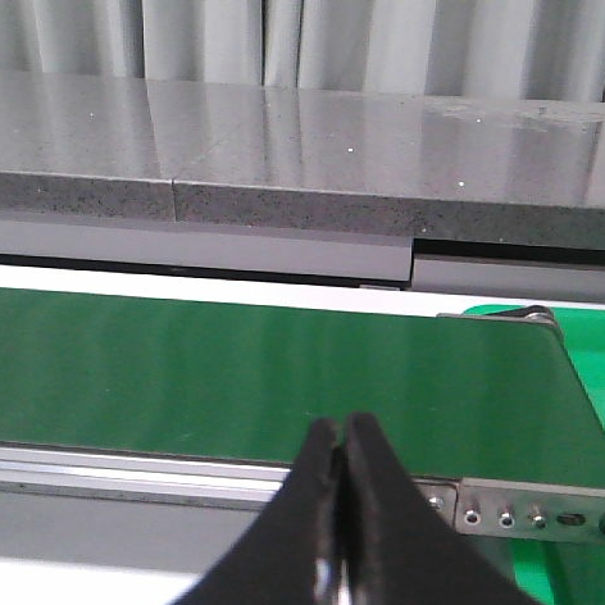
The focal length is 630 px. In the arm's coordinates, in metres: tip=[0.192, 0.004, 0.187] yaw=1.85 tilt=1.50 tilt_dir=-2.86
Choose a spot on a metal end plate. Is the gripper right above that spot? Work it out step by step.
Metal end plate: at (546, 509)
Spot straight below the gripper: below the image
Offset right in the image ~ 0.084 m
Offset up in the image ~ 0.114 m
Image right, in the arm's axes = (cos(yaw), sin(yaw)) = (cos(1.85), sin(1.85)) = (-0.276, 0.961)
Image up, in the arm's axes = (-sin(yaw), cos(yaw)) = (-0.961, -0.276)
Move = offset right * image right + offset up * image up = 0.084 * (-0.276, 0.961) + 0.114 * (-0.961, -0.276) = (-0.133, 0.049) m
Goal = tip + move = (0.192, 0.004) + (-0.133, 0.049) = (0.059, 0.053) m
Length of the move = sqrt((-0.133)**2 + 0.049**2) = 0.142 m
Lined up (within 0.02 m)? 0.142 >= 0.02, so no
